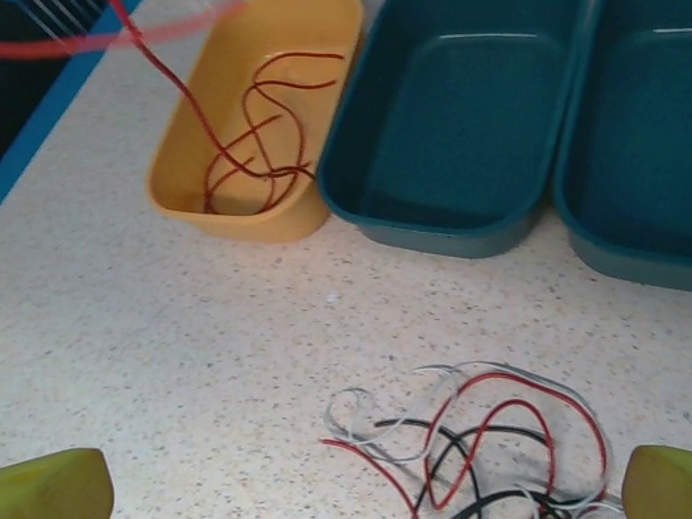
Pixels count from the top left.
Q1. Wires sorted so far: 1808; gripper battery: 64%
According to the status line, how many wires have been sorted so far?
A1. So far, 1808 wires have been sorted.

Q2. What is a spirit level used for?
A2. A spirit level is used to check whether a surface is perfectly horizontal or vertical.

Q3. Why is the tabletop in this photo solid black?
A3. It isn't; it's pale and speckled.

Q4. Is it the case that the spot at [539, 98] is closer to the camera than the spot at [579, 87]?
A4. No

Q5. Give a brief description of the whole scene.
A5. Three open bins stand in a row on a speckled tabletop, one of them holding some thin wires. A loose tangle of wires in several colours lies on the table in front of them. The greenish-yellow tips of a gripper show at the lower corners.

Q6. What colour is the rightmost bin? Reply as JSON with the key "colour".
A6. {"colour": "teal"}

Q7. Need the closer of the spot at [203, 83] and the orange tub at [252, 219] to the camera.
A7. The orange tub at [252, 219]

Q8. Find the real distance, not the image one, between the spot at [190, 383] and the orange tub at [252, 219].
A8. 14.9 centimeters

